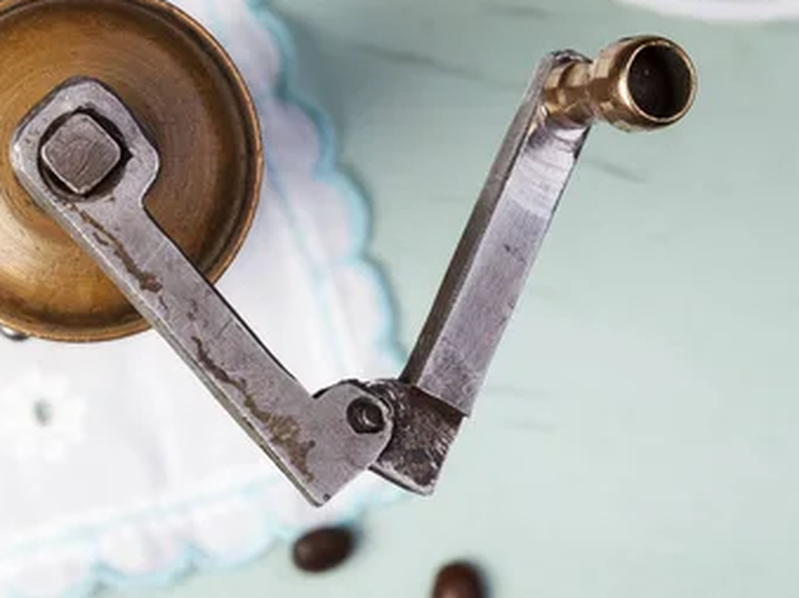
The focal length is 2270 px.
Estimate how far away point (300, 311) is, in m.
0.408
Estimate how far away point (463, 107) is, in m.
0.407
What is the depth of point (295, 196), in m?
0.404
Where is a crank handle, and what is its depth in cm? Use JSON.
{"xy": [463, 316], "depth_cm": 30.3}
